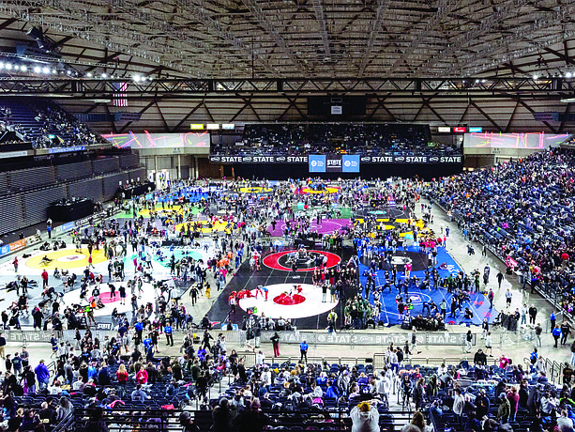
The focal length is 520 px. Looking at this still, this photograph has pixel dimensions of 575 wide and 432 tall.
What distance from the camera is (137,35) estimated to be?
106ft

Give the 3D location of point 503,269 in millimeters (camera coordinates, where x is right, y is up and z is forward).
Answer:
(13698, -3365, 32595)

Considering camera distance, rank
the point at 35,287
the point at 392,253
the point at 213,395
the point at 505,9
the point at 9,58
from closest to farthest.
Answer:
the point at 213,395 → the point at 505,9 → the point at 35,287 → the point at 392,253 → the point at 9,58

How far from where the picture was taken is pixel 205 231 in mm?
45008

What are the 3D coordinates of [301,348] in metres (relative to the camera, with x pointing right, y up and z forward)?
(0.54, -5.04, 19.59)

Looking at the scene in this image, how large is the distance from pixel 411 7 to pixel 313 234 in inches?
764

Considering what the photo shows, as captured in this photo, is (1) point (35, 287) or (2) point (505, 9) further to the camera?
(1) point (35, 287)

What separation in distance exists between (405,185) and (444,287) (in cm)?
4316

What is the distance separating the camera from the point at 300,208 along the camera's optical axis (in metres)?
54.9

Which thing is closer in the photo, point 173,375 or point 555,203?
point 173,375

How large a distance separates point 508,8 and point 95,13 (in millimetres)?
20633

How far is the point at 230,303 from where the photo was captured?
2707cm

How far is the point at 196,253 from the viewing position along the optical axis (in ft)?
124

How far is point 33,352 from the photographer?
21.3 meters

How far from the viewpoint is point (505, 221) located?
39.9m

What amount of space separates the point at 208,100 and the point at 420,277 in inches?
2188

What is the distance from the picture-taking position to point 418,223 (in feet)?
149

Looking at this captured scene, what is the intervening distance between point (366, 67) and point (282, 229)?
16591mm

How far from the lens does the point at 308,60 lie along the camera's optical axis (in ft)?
138

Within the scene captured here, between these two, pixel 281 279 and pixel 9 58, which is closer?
pixel 281 279

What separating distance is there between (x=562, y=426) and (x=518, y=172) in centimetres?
5195

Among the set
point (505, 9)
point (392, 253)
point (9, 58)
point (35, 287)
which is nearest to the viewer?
point (505, 9)

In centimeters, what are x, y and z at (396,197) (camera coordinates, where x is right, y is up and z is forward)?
(1289, 216, 6095)
